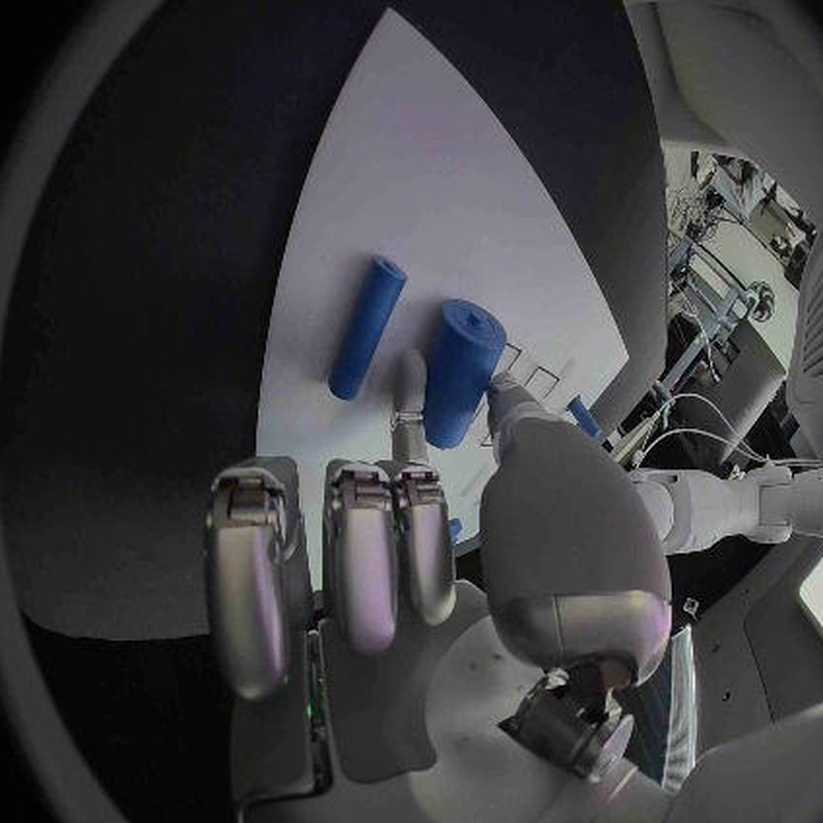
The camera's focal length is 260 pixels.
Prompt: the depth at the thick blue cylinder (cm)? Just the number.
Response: 11.5

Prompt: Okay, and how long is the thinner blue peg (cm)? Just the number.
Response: 5.0

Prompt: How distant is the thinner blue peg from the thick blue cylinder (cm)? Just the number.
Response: 4.3

